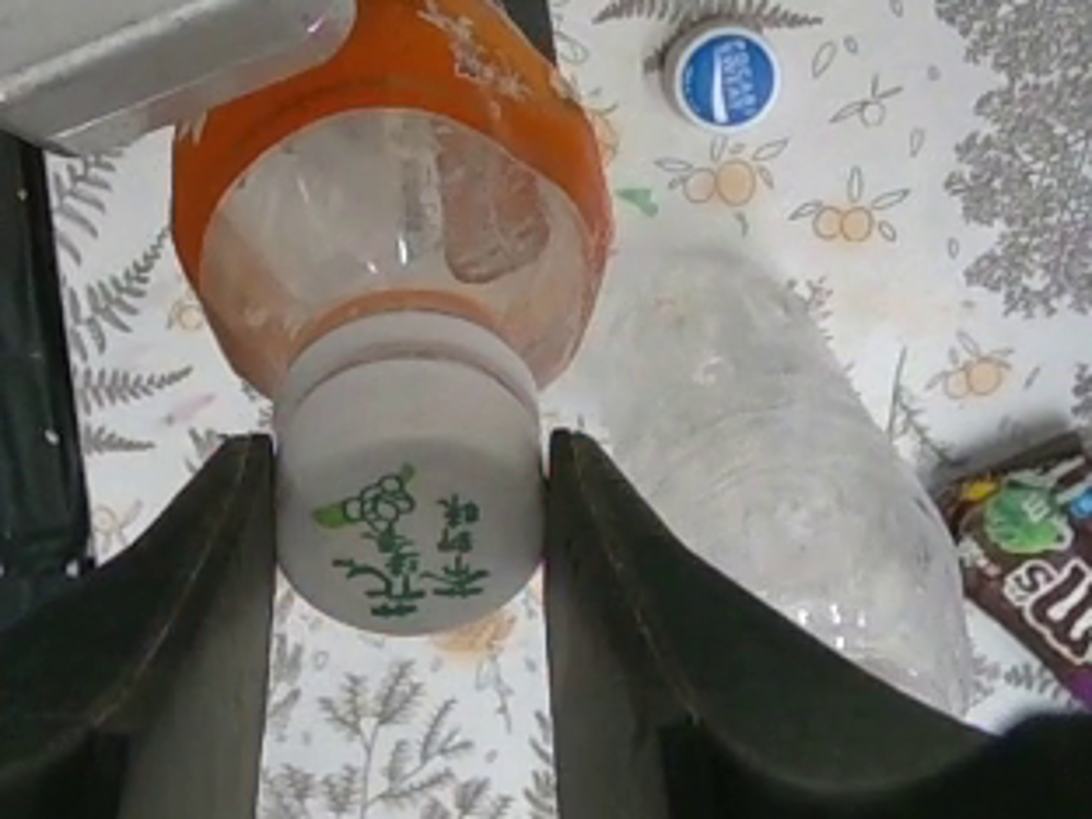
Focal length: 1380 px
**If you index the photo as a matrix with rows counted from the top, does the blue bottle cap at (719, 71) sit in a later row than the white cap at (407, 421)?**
no

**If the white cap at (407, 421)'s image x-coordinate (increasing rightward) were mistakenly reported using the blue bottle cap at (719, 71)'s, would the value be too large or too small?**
too large

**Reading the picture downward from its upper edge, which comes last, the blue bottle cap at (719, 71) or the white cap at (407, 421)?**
the white cap

